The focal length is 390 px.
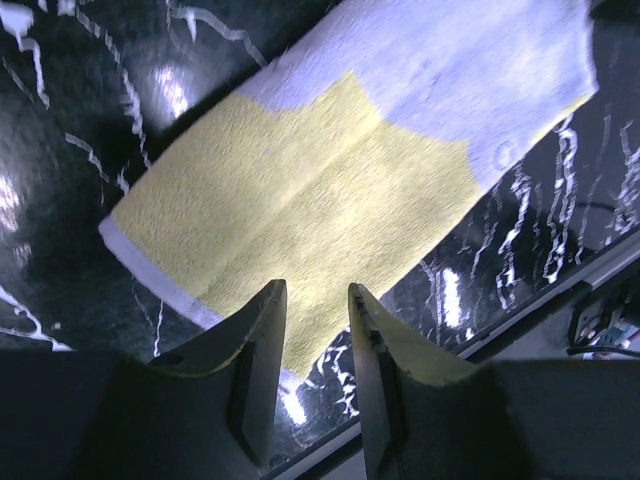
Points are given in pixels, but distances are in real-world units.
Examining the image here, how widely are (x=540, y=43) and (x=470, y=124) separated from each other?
2.25 inches

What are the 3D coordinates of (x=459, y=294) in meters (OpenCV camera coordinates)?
(0.101, 0.037, 0.285)

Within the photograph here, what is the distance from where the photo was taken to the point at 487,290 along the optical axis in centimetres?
30.2

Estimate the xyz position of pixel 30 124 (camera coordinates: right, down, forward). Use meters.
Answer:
(-0.096, -0.039, 0.127)

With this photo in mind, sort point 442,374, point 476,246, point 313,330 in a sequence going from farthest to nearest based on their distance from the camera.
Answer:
1. point 476,246
2. point 313,330
3. point 442,374

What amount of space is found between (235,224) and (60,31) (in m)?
0.083

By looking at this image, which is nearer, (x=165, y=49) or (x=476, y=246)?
(x=165, y=49)

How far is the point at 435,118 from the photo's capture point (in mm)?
189

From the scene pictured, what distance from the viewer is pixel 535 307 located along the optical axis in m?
0.355

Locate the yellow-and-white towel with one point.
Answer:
(330, 190)

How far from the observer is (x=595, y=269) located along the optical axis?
38.8 centimetres

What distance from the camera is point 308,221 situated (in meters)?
0.175

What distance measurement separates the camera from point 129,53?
133 mm

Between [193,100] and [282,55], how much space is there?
0.125 ft

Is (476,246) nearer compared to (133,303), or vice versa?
(133,303)

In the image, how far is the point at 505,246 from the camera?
0.292m

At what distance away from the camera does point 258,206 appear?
15.5 cm

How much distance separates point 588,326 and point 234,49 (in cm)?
43.8
